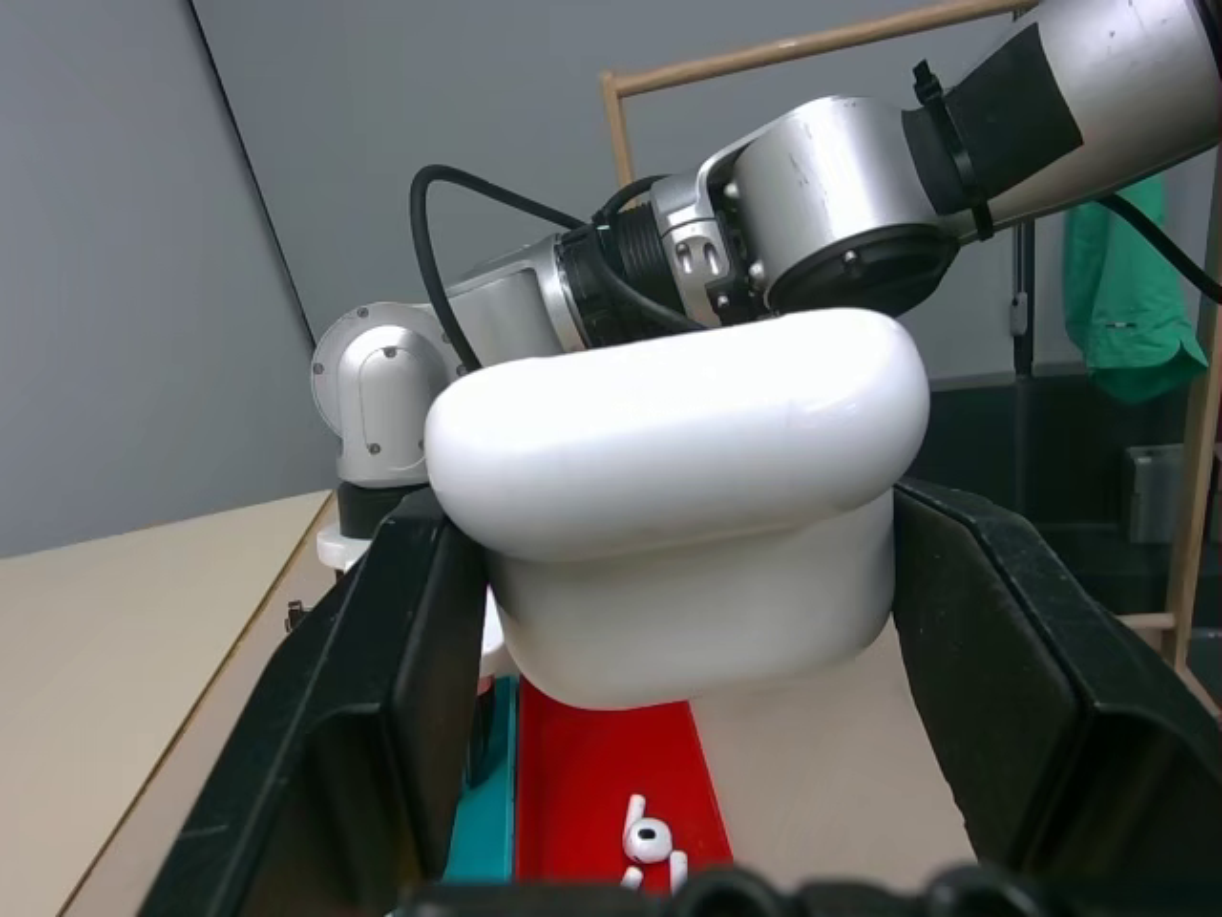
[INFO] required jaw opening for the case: 4.4 centimeters
